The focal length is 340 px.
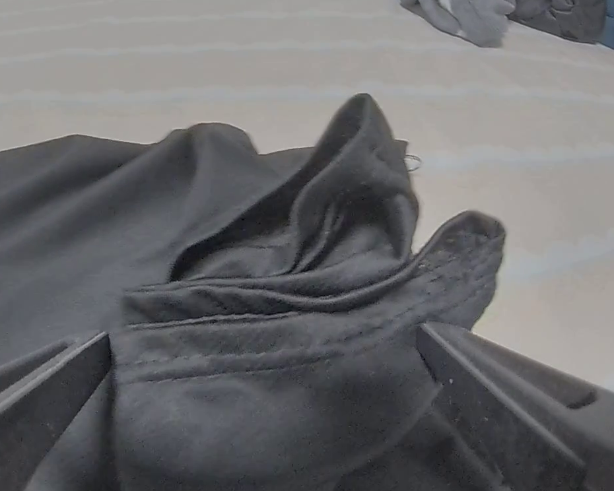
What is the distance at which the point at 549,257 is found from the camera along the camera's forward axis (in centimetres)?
17.2

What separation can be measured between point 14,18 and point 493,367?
583mm

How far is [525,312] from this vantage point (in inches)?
6.07

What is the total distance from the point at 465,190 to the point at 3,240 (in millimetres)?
239

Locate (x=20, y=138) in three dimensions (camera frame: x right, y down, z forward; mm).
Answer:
(-197, -65, 178)

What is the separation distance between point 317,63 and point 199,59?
0.100 m

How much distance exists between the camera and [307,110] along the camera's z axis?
0.218 metres

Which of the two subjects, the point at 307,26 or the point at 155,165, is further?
the point at 307,26

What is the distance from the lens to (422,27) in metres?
0.317

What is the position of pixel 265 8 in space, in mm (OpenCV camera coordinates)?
(-39, -255, 314)

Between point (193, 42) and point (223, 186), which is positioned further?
point (193, 42)

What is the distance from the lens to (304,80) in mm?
238

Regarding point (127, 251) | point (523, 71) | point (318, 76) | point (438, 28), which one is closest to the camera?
point (127, 251)

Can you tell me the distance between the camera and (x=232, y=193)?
0.474 ft

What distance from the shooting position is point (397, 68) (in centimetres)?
26.0

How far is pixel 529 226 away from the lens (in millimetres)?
182

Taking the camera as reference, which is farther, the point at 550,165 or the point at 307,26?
the point at 307,26

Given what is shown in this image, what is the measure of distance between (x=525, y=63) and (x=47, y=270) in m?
0.428

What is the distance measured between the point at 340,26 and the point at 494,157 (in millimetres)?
204

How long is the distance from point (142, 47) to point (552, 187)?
34.6cm

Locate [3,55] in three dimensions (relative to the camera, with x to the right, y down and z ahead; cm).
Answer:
(-32.1, -18.6, 23.6)

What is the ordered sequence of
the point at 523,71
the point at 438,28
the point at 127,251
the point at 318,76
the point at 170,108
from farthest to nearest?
the point at 438,28 > the point at 523,71 > the point at 318,76 > the point at 170,108 > the point at 127,251

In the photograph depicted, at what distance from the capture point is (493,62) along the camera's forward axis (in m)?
0.289
